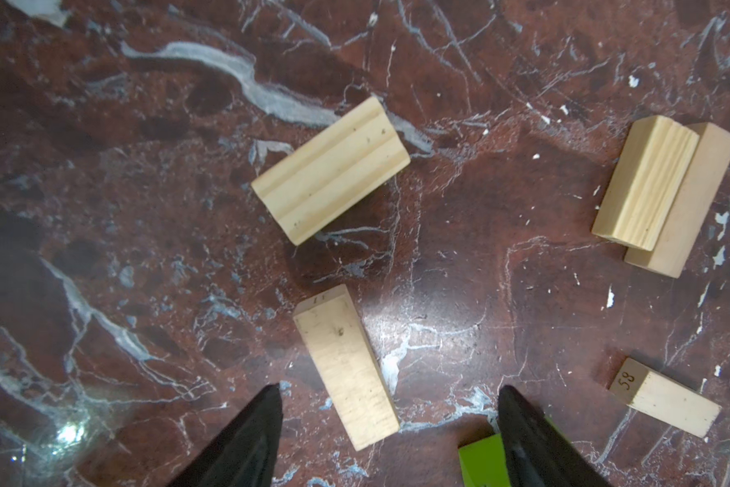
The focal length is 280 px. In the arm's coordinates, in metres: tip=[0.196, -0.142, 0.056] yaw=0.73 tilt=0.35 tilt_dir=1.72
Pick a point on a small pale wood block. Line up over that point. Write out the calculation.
Small pale wood block: pixel (661, 142)
Spot straight below the gripper: (370, 332)
Offset right in the image: about 0.147 m
Offset up in the image: about 0.089 m
Image right, in the arm's axes = (cos(yaw), sin(yaw)) = (cos(0.73), sin(0.73)) = (0.745, 0.667)
Image up, in the arm's axes = (-sin(yaw), cos(yaw)) = (-0.667, 0.745)
Move = offset right * image right + offset up * image up = 0.147 * (0.745, 0.667) + 0.089 * (-0.667, 0.745) = (0.050, 0.164) m
Target = tip + move = (0.196, -0.142) + (0.050, 0.164) = (0.246, 0.022) m
Length of the move = sqrt(0.050^2 + 0.164^2) = 0.171 m
Lined up to begin with (within 0.02 m)? 0.171 >= 0.02, so no
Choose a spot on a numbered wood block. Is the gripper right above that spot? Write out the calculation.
Numbered wood block: pixel (663, 261)
Spot straight below the gripper: (370, 332)
Offset right in the image: about 0.161 m
Offset up in the image: about 0.032 m
Image right, in the arm's axes = (cos(yaw), sin(yaw)) = (cos(0.73), sin(0.73)) = (0.745, 0.667)
Image up, in the arm's axes = (-sin(yaw), cos(yaw)) = (-0.667, 0.745)
Move = offset right * image right + offset up * image up = 0.161 * (0.745, 0.667) + 0.032 * (-0.667, 0.745) = (0.099, 0.131) m
Target = tip + move = (0.196, -0.142) + (0.099, 0.131) = (0.295, -0.011) m
Length of the move = sqrt(0.099^2 + 0.131^2) = 0.164 m
Lined up (within 0.02 m)? 0.164 >= 0.02, so no
